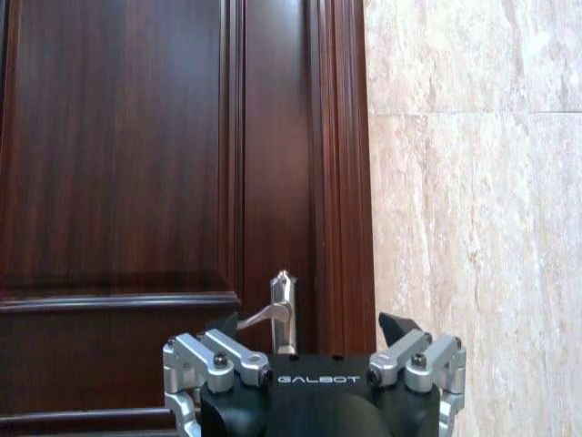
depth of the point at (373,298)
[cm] The depth is 37.6 centimeters.
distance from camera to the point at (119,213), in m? 0.497 meters from the camera.
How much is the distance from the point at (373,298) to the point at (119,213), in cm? About 42.4 centimeters.
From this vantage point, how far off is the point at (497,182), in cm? Approximately 41.5 centimeters.
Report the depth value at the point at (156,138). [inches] Roughly 20.1 inches.
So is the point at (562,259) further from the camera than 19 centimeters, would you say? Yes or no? Yes
